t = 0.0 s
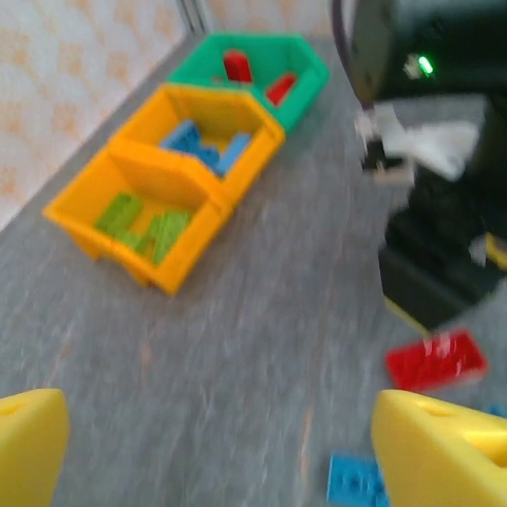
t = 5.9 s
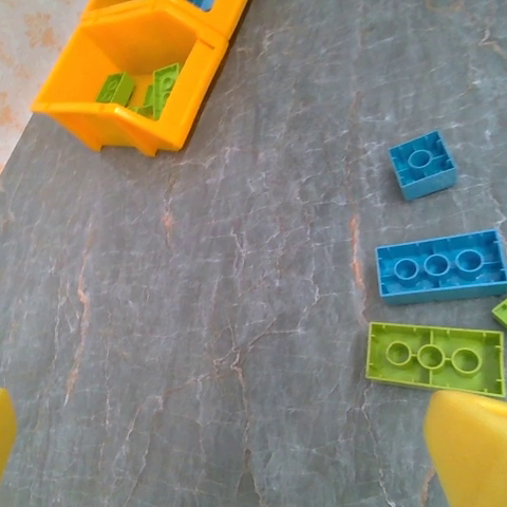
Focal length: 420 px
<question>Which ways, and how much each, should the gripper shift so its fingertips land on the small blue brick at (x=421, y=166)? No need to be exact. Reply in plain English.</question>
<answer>Estimate: 13 centimetres to the right, 1 centimetre up and 19 centimetres forward.</answer>
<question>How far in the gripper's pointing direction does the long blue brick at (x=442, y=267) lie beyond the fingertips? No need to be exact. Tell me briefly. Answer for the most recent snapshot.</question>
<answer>Approx. 14 centimetres.</answer>
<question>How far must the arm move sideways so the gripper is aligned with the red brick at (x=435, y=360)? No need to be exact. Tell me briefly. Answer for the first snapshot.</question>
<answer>Should be 17 centimetres to the right.</answer>
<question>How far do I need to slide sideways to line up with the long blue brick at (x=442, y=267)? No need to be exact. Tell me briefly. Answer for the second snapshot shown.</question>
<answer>Something like 13 centimetres to the right.</answer>
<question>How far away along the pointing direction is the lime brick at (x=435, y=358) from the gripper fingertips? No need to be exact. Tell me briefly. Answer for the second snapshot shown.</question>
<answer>Something like 11 centimetres.</answer>
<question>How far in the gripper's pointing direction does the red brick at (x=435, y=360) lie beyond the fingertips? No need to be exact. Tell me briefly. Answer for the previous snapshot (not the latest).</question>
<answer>18 centimetres forward.</answer>
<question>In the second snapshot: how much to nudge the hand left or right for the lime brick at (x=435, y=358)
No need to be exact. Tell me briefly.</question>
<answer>Should be 12 centimetres to the right.</answer>
